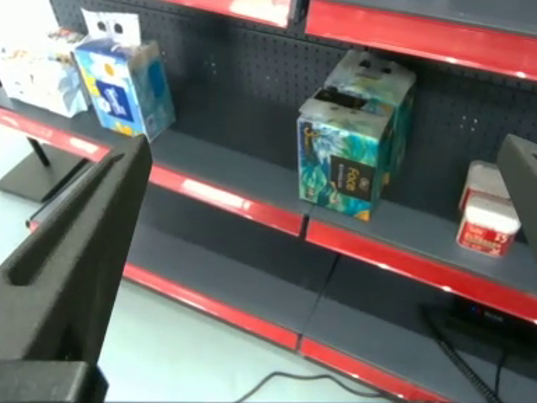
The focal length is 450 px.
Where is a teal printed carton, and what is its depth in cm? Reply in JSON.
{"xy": [121, 68], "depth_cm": 82.1}
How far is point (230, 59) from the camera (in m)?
1.004
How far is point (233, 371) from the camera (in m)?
1.081
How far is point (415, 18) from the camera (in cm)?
48.1
